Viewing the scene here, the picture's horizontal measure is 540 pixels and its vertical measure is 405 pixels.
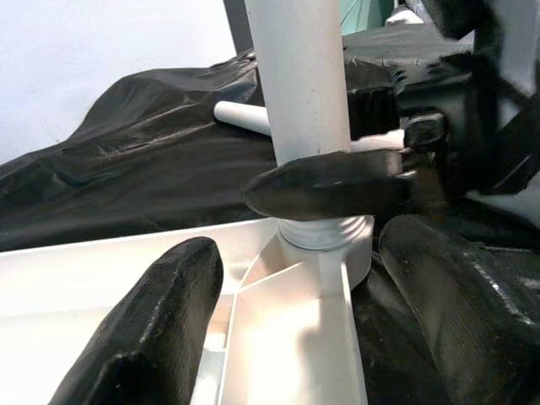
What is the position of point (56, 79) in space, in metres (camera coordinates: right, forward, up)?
(-0.315, 0.489, 0.188)

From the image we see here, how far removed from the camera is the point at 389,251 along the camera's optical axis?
0.103 m

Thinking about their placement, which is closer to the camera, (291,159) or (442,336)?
(442,336)

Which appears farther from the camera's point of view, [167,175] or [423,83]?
[167,175]

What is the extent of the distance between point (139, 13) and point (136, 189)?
1.297 ft

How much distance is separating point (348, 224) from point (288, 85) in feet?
0.237

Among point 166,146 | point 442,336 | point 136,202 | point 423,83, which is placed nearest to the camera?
point 442,336

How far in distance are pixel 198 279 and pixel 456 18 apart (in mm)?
143

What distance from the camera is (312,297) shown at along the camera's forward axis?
18.3 cm

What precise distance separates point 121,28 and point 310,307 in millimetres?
560

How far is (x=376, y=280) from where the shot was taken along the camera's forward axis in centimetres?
19.1

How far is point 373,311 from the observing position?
176mm

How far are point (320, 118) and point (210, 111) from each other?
298 millimetres

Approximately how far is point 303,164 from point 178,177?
19.9 centimetres

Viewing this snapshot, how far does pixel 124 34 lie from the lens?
54.3 cm

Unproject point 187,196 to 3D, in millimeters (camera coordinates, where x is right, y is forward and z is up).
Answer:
(-75, 297, 11)

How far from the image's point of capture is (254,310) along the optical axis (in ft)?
0.559

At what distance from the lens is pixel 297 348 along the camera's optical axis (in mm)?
163

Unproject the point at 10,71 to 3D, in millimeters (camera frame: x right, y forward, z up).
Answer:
(-350, 448, 184)

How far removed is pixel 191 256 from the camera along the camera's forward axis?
0.275 ft

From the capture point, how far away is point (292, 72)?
153mm

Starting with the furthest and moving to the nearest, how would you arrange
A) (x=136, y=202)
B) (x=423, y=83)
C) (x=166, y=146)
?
(x=166, y=146), (x=136, y=202), (x=423, y=83)

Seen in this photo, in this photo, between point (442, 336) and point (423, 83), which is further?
point (423, 83)
